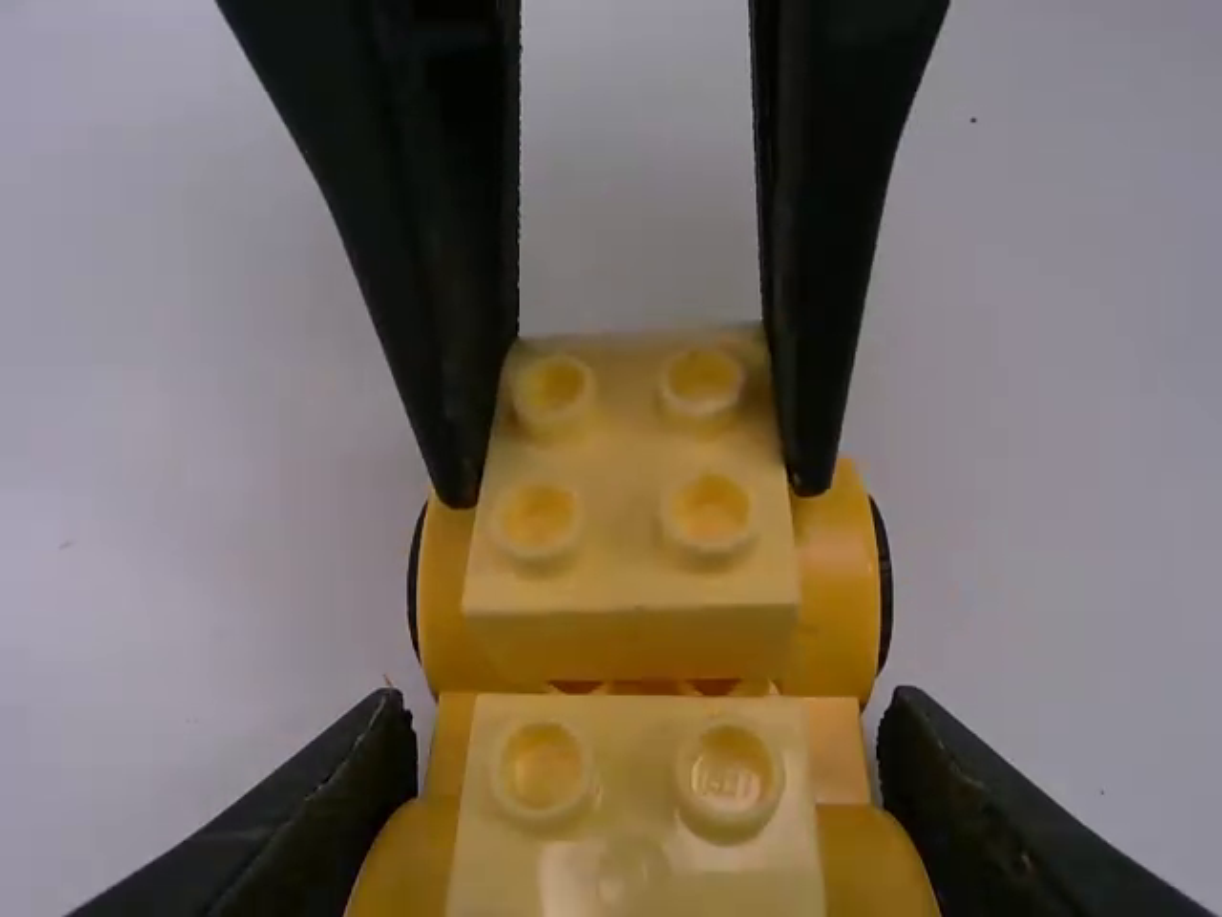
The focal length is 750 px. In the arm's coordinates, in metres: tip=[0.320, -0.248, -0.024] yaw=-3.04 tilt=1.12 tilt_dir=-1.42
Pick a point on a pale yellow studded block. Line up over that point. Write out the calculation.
Pale yellow studded block: pixel (634, 841)
Going straight down, the gripper lands at: (631, 736)
Error right in the image: about 0.002 m
Error up in the image: about -0.018 m
Image right, in the arm's axes = (cos(yaw), sin(yaw)) = (cos(-3.04), sin(-3.04)) = (-0.995, -0.101)
Image up, in the arm's axes = (-sin(yaw), cos(yaw)) = (0.101, -0.995)
Move = error right * image right + error up * image up = 0.002 * (-0.995, -0.101) + (-0.018) * (0.101, -0.995) = (-0.004, 0.018) m
New position = tip + move = (0.320, -0.248) + (-0.004, 0.018) = (0.316, -0.230) m
Distance to move = sqrt((-0.004)^2 + 0.018^2) = 0.018 m
Lined up already (within 0.02 m)? 0.018 < 0.02, so yes
